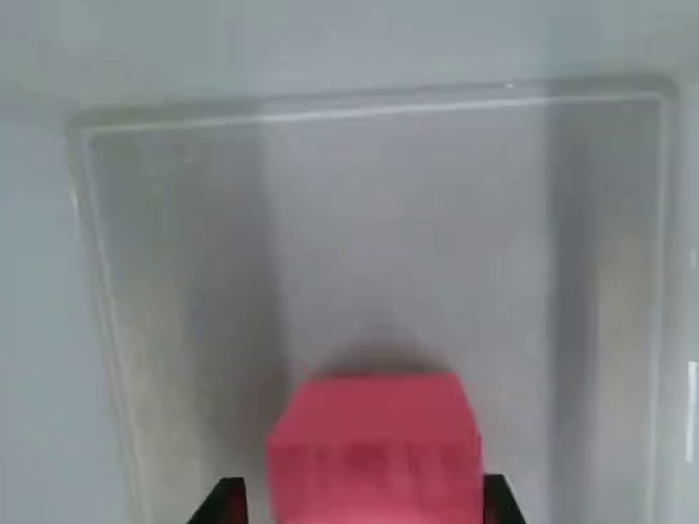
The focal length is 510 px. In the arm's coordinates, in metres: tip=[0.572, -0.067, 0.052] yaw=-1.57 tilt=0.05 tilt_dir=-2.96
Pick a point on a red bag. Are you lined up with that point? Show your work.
Red bag: pixel (373, 481)
Going straight down, the gripper lands at: (366, 489)
Error right in the image: about 0.003 m
Error up in the image: about 0.016 m
Image right, in the arm's axes = (cos(yaw), sin(yaw)) = (cos(-1.57), sin(-1.57)) = (0.001, -1.000)
Image up, in the arm's axes = (-sin(yaw), cos(yaw)) = (1.000, 0.001)
Move = error right * image right + error up * image up = 0.003 * (0.001, -1.000) + 0.016 * (1.000, 0.001) = (0.016, -0.003) m
New position = tip + move = (0.572, -0.067) + (0.016, -0.003) = (0.588, -0.070) m
Length of the move = sqrt(0.016^2 + (-0.003)^2) = 0.016 m
Lined up (within 0.02 m)? 0.016 < 0.02, so yes
